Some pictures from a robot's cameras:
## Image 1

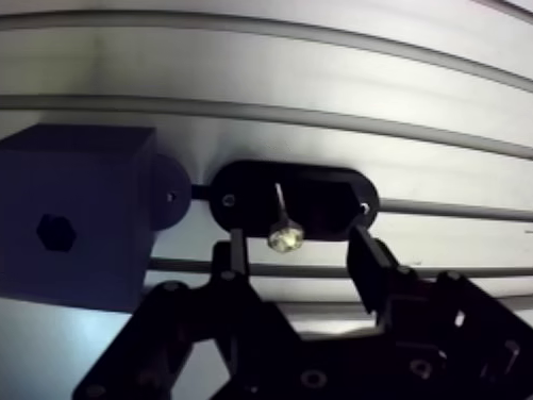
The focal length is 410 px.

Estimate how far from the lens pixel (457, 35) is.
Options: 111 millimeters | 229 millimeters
229 millimeters
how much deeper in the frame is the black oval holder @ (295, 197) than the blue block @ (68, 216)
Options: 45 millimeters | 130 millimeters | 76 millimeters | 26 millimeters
76 millimeters
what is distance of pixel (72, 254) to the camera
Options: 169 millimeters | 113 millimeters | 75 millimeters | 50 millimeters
169 millimeters
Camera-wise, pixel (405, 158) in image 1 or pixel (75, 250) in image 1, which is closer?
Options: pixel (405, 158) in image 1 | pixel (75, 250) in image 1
pixel (75, 250) in image 1
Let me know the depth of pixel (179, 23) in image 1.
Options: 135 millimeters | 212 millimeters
212 millimeters
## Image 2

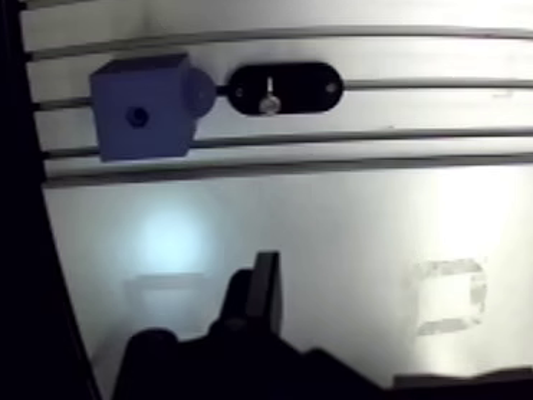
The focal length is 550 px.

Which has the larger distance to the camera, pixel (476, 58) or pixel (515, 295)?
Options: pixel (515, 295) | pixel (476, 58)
pixel (515, 295)
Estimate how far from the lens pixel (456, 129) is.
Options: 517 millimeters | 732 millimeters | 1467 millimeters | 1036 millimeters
517 millimeters
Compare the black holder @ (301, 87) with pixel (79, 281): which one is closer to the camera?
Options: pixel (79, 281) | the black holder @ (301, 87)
the black holder @ (301, 87)
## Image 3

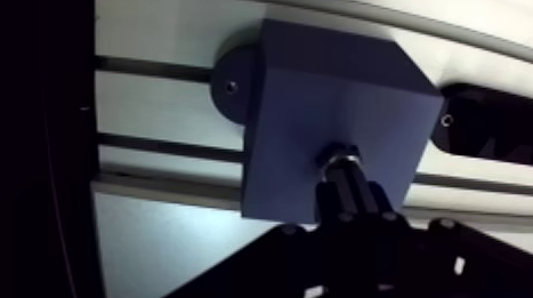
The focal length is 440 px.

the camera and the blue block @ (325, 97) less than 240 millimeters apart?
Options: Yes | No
Yes
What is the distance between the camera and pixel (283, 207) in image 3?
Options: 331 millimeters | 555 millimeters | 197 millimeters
197 millimeters
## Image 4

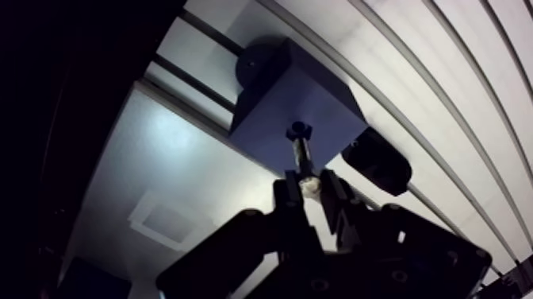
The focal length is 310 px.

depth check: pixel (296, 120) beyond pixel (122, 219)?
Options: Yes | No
No
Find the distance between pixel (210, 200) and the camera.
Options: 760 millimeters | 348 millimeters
348 millimeters
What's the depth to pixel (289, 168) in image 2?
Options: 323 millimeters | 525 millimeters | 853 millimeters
525 millimeters
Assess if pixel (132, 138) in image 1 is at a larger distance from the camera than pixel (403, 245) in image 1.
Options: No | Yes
No
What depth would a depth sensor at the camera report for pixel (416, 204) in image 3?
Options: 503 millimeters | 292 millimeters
292 millimeters
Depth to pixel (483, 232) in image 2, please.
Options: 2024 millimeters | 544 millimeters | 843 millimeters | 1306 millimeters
544 millimeters
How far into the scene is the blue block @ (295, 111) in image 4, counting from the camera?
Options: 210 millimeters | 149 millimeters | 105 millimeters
210 millimeters
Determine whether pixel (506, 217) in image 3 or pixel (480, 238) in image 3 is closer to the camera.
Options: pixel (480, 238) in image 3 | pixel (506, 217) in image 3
pixel (480, 238) in image 3
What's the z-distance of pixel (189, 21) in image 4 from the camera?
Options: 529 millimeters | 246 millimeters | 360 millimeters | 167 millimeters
246 millimeters
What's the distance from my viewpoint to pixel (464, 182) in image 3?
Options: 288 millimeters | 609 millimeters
288 millimeters
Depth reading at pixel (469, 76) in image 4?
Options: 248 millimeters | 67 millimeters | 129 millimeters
248 millimeters
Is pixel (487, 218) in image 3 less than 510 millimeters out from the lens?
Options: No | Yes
Yes
